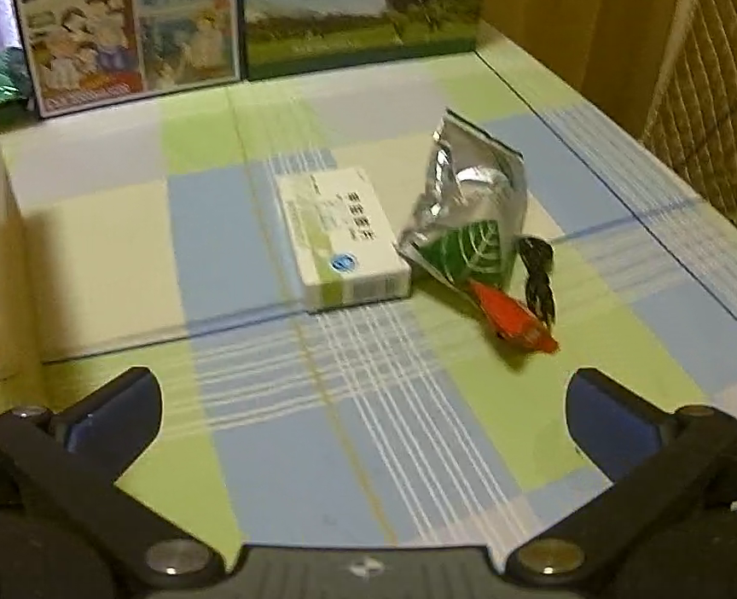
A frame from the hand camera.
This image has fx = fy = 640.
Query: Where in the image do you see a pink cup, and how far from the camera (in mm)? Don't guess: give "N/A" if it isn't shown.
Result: N/A
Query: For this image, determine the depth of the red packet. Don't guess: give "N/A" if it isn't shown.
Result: 363 millimetres
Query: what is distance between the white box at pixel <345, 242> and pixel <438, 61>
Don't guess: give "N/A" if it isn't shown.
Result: 354 millimetres
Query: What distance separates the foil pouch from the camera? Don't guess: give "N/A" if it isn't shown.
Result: 426 millimetres
